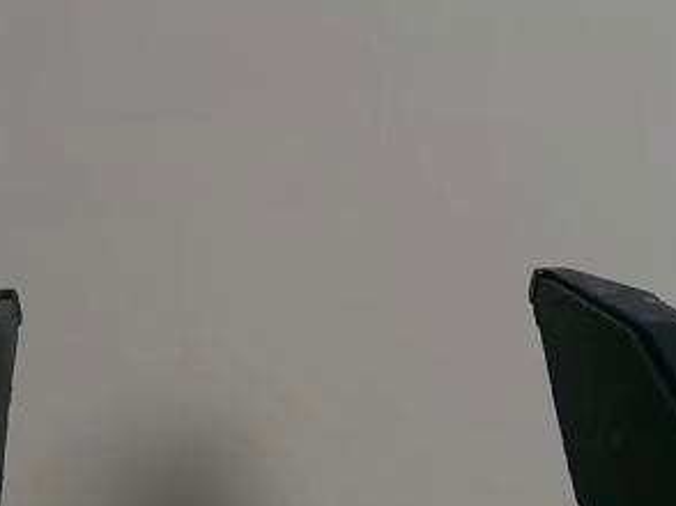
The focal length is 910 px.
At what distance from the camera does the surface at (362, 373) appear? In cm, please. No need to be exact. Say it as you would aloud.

Twenty centimetres.

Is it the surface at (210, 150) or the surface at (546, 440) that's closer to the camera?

The surface at (546, 440).

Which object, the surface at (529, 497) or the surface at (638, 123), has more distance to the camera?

The surface at (638, 123).

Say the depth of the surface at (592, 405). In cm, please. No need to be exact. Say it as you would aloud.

Eleven centimetres.

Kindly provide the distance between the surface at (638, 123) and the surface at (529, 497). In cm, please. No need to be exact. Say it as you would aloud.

Thirteen centimetres.

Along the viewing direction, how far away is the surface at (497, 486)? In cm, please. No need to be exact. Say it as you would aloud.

Nineteen centimetres.

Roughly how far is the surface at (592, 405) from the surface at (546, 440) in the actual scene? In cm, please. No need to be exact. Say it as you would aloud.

Nine centimetres.

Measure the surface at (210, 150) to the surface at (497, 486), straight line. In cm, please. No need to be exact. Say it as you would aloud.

Twelve centimetres.

